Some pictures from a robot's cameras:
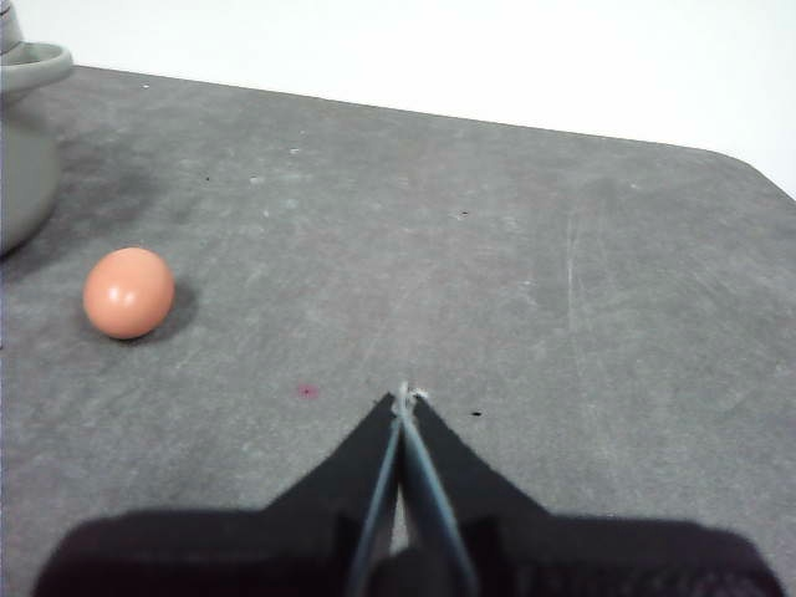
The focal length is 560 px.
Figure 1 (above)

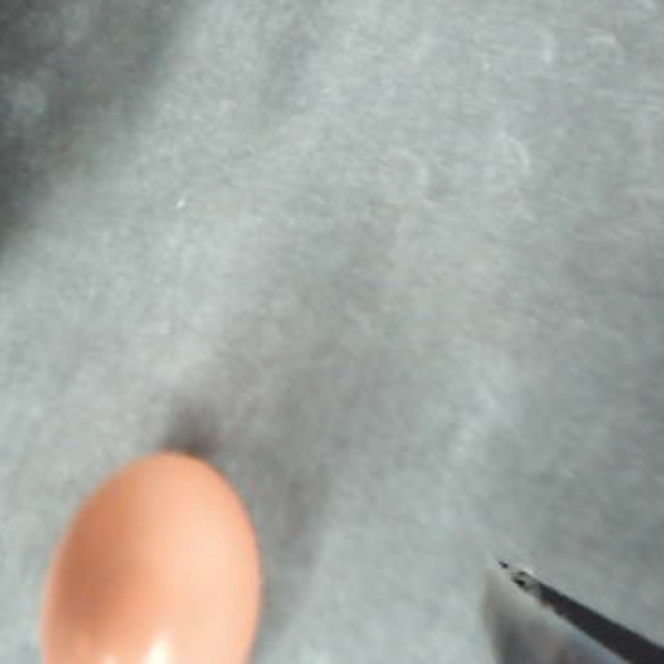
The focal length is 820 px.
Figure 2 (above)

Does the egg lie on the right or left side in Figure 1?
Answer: left
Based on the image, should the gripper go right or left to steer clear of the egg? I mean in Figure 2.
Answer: right
